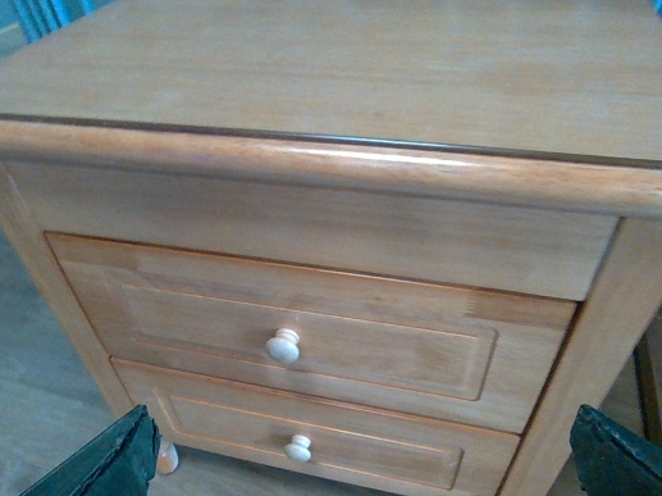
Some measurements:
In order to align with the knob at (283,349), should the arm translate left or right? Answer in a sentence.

In this image, the knob at (283,349) sits on the gripper's left.

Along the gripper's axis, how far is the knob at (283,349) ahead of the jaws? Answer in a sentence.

Along the tool axis, the knob at (283,349) sits beyond the tool tip by 226 millimeters.

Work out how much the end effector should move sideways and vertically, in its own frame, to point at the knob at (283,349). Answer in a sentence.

To line the gripper up with the knob at (283,349) in its own frame, it should move 30 millimeters left and 143 millimeters down.

